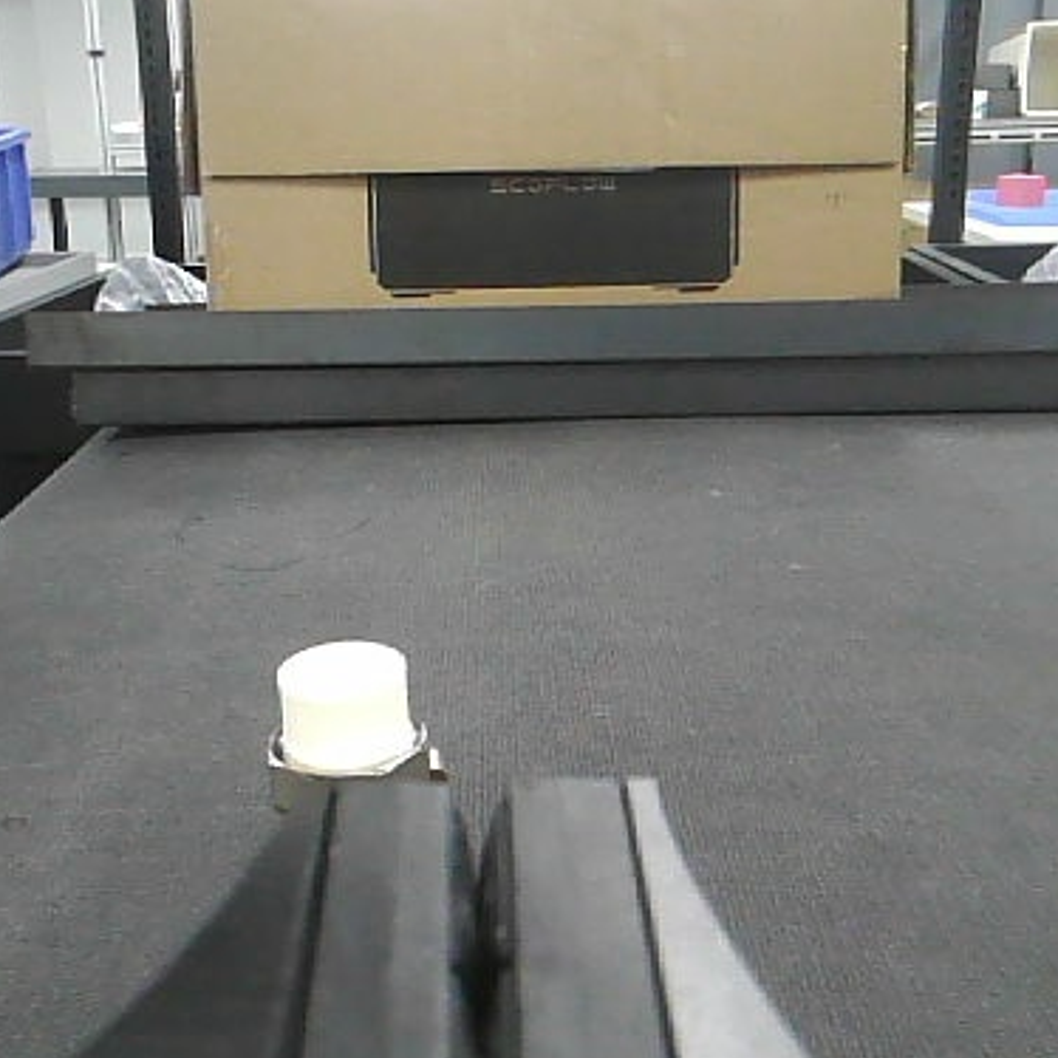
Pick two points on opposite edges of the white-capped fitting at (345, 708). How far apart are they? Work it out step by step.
Actual span ≈ 3.3 cm
Opposite edges: (278, 708), (411, 708)
Span in pixels = 411 - 278 = 133 px
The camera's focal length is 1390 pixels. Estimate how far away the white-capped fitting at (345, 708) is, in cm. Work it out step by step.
Depth = focal length · actual span / span in pixels = 1390 · 3.3 / 133 = 34.5 cm
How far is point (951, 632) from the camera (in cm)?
57.7
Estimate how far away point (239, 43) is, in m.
0.88
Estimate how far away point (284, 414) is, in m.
0.90
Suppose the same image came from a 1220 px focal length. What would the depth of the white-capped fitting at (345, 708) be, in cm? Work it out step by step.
Depth = focal length · actual span / span in pixels = 1220 · 3.3 / 133 = 30.3 cm
